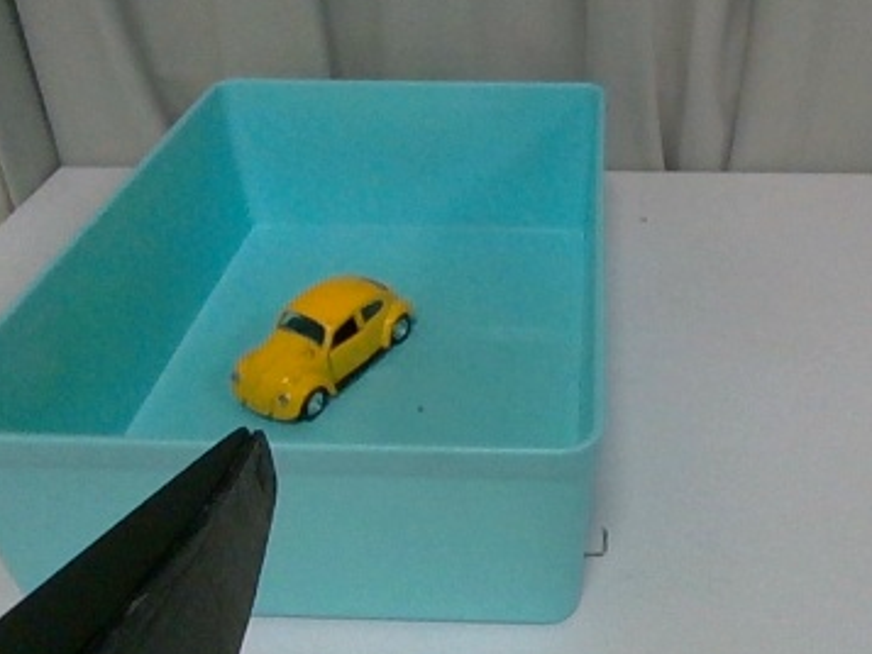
> What distance along the pointing axis separates the jaws from the toy located at (345, 320)? Reply in plain English.
The axial distance from the jaws to the toy located at (345, 320) is 0.304 m.
> In order to align with the toy located at (345, 320), should the arm translate left or right? Reply in plain English.
The toy located at (345, 320) is positioned to the gripper's left.
